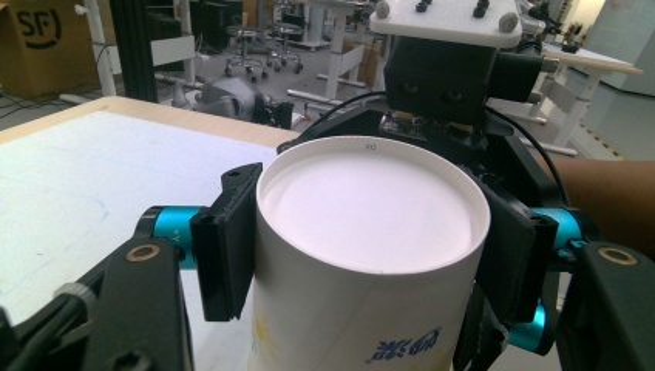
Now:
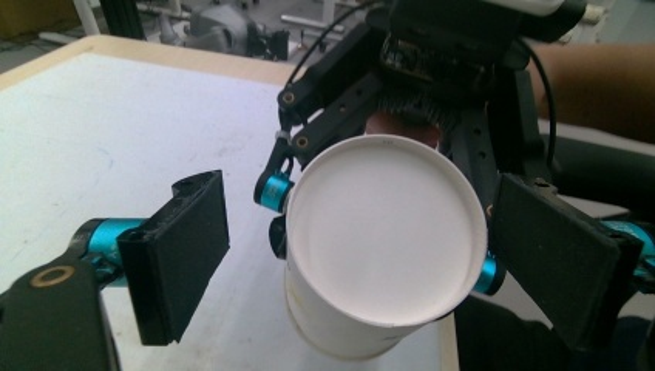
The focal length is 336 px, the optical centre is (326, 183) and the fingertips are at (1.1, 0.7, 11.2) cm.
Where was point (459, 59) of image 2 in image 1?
[449, 122]
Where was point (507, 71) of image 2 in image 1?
[498, 138]
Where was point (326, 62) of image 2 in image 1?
[324, 125]
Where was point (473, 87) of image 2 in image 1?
[466, 144]
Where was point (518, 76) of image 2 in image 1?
[509, 140]
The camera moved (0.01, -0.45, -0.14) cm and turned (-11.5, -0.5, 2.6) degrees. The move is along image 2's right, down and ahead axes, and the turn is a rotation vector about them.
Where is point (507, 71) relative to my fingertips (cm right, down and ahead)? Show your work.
In image 1: (498, 138)
Lens distortion: small
Corrected for the turn = (498, 138) rotated by (11.5, 0.5, -2.6) degrees = (507, 58)
Disparity in y = 58 - 71 = -13 px
Pixels from centre = 58 - 183 = -125 px
Depth = (focal length × move down - pixels from centre × move ahead) / disparity = (336 × (-0.45) - (-125) × (-0.14)) / (-13) = (-151.2 - 17.5) / (-13) = -168.7 / (-13) = 13.0 cm
Right of the camera = (x - centre x) × depth / focal length = (507 - 326) × 13.0 / 336 = 7.0 cm
Down from the camera = (y - centre y) × depth / focal length = (71 - 183) × 13.0 / 336 = -4.3 cm
Offset = (right, down, depth) - fingertips = (7.0, -4.3, 13.0) - (1.1, 0.7, 11.2) = (5.9, -5.0, 1.8) cm
Would closing now pinch that exact spot? no
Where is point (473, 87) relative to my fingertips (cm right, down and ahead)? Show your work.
In image 1: (466, 144)
Lens distortion: small, but there's too little parallax to triangulate reliably
Depth by eye ≈ 13.4 cm
Right of the camera = (x - centre x) × depth / focal length = (473 - 326) × 13.4 / 336 = 5.9 cm
Down from the camera = (y - centre y) × depth / focal length = (87 - 183) × 13.4 / 336 = -3.8 cm
Offset = (right, down, depth) - fingertips = (5.9, -3.8, 13.4) - (1.1, 0.7, 11.2) = (4.8, -4.5, 2.2) cm
Would closing now pinch that exact spot? no
